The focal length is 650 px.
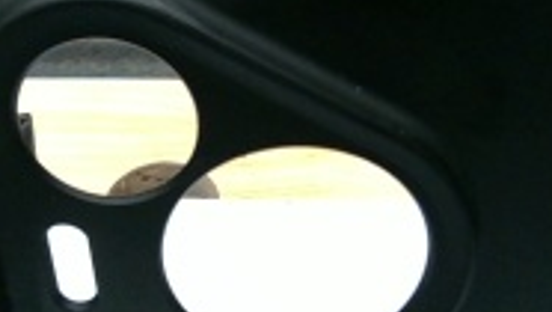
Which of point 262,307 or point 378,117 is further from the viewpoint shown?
point 262,307

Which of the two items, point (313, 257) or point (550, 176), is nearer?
point (550, 176)

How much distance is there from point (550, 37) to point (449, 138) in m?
0.014

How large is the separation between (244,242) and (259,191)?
2.7 centimetres

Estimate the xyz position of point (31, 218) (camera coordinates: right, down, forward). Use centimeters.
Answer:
(-2.8, 0.7, 7.2)

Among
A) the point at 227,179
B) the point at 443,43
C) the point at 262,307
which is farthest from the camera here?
the point at 227,179

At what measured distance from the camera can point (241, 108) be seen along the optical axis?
6.5 cm

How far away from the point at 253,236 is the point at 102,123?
10.5 centimetres

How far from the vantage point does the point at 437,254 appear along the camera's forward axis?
0.249ft

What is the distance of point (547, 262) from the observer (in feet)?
0.256

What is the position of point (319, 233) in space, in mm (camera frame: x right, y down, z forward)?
(16, 28, 244)

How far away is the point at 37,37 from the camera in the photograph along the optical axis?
0.061 meters

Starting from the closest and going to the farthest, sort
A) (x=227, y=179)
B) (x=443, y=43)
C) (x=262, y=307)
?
(x=443, y=43), (x=262, y=307), (x=227, y=179)

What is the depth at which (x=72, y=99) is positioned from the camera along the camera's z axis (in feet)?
1.039

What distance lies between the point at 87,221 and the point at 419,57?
0.132 feet

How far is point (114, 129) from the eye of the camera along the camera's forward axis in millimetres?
299

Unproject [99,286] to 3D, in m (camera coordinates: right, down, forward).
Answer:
(-0.021, 0.015, 0.077)

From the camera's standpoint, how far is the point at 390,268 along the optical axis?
234mm

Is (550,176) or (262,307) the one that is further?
(262,307)

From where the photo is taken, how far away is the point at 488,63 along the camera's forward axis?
0.066 m

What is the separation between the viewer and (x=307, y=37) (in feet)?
0.209
